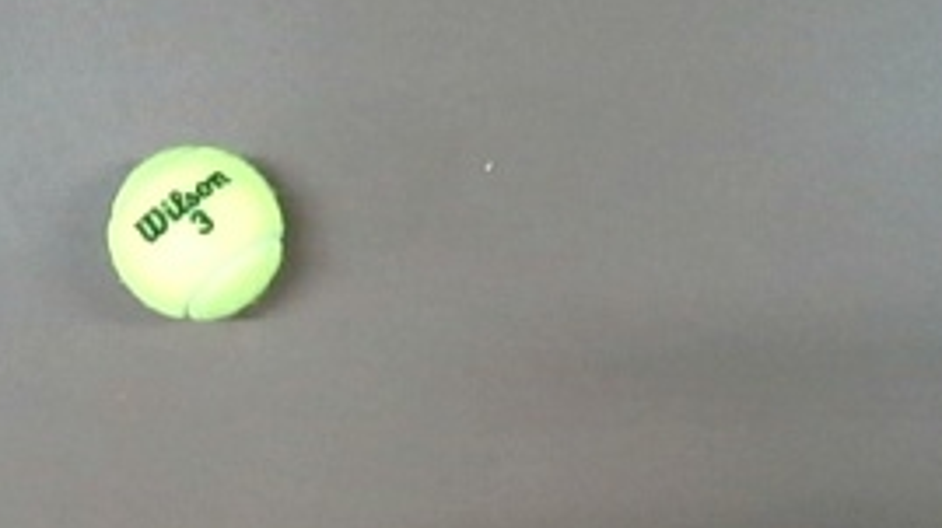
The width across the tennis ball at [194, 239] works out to 66 mm.
